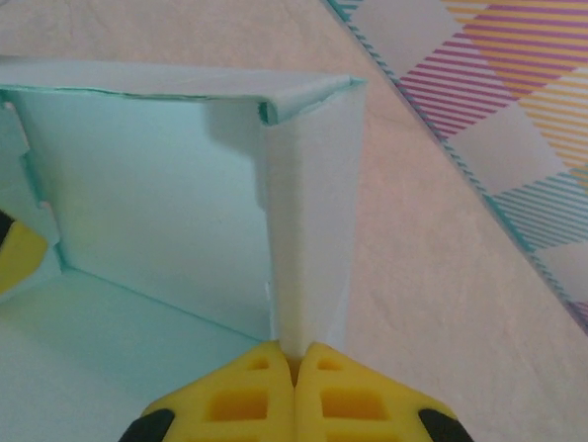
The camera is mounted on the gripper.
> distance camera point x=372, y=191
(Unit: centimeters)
Around 37.4 cm.
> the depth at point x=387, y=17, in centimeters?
Around 39.8 cm.
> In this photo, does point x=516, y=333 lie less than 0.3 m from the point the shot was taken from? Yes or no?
No.
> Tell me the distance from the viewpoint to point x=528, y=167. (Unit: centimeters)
Around 40.9 cm.
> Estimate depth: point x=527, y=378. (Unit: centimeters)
Around 40.8 cm.
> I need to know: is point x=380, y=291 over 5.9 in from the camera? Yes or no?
Yes.
